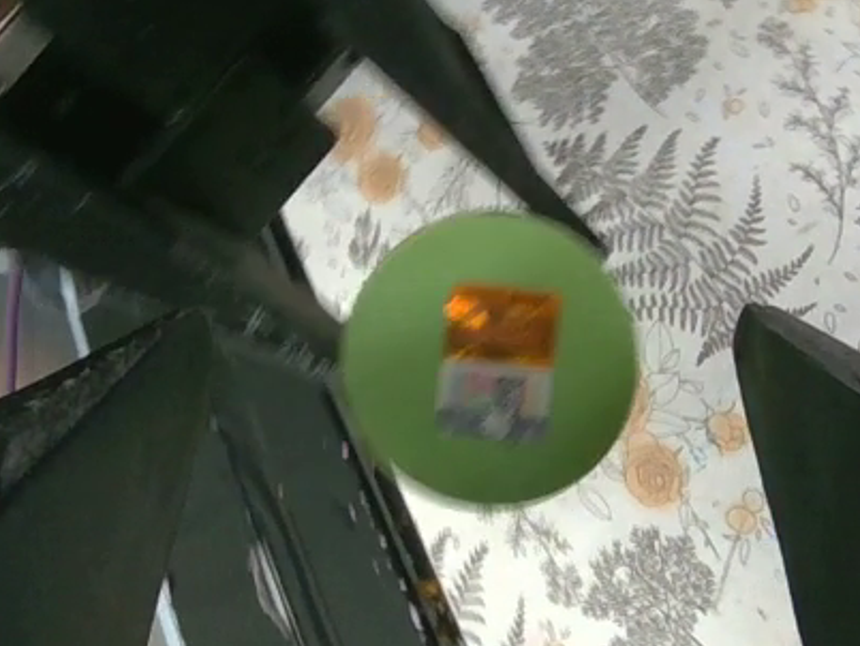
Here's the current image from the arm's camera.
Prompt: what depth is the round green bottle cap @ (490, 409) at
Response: 15.2 centimeters

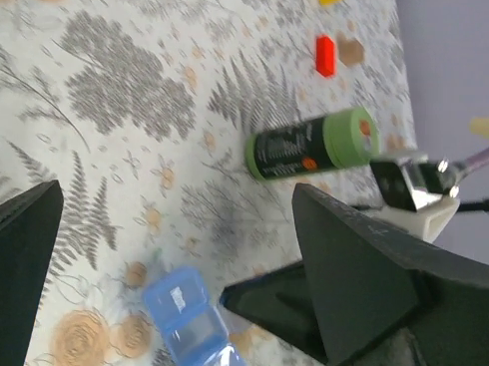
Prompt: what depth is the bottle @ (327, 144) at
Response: 34.9 centimeters

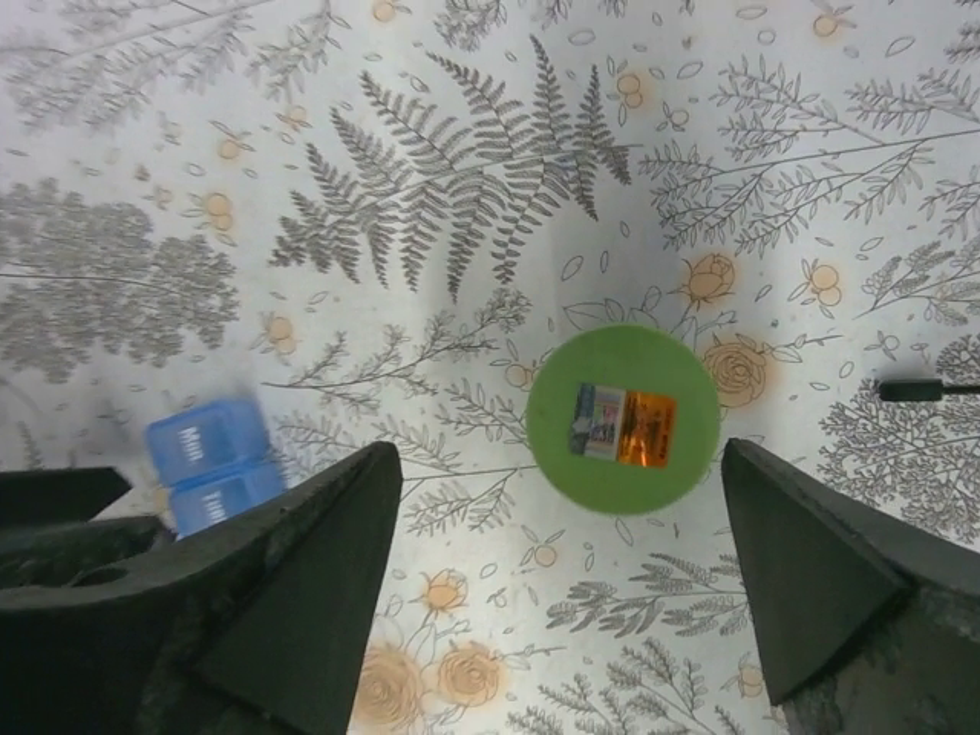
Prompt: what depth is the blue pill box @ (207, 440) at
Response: 26.8 centimeters

